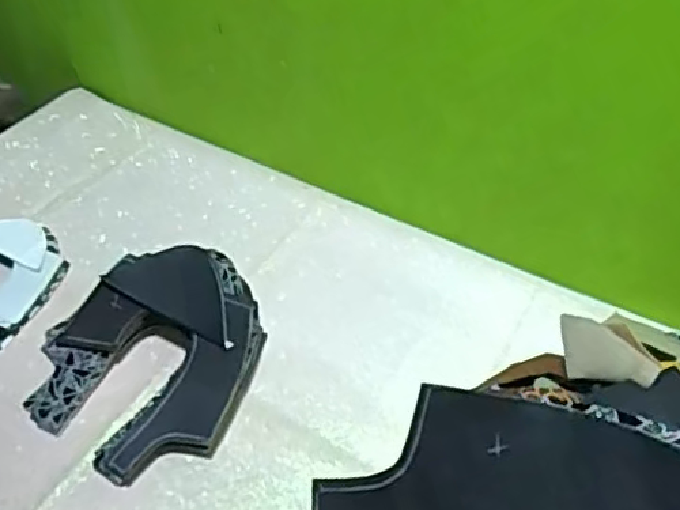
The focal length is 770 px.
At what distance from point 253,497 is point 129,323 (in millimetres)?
199

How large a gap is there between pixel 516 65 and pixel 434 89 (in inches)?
3.86

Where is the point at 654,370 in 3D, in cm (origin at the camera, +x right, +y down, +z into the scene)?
(20.9, 7.5, 53.1)

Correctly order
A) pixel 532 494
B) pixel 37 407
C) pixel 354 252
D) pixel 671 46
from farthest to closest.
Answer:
pixel 354 252
pixel 37 407
pixel 671 46
pixel 532 494

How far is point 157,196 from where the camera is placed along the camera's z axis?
0.894 meters

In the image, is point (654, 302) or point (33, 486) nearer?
point (33, 486)

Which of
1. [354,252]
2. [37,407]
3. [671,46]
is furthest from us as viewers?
[354,252]

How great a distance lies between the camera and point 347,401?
2.301ft

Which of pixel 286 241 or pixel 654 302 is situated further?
pixel 286 241

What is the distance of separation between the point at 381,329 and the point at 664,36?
36.2 cm

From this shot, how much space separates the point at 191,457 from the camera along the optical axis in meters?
0.658

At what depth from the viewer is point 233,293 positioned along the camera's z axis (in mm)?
723

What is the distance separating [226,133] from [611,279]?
0.485 meters

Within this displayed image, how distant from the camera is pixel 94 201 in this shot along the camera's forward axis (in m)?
0.884

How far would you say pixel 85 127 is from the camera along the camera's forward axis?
3.212 feet

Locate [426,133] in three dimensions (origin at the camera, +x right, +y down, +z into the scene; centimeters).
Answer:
(9.3, -13.2, 82.5)

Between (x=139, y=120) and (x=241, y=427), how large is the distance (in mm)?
491

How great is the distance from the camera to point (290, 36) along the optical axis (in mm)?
836

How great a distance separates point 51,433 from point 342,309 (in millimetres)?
292

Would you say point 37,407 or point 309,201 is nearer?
point 37,407

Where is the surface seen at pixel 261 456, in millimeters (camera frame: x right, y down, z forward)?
(-67, 168, 663)

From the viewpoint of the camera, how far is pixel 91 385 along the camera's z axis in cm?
70.0

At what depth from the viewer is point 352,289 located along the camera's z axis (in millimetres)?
800
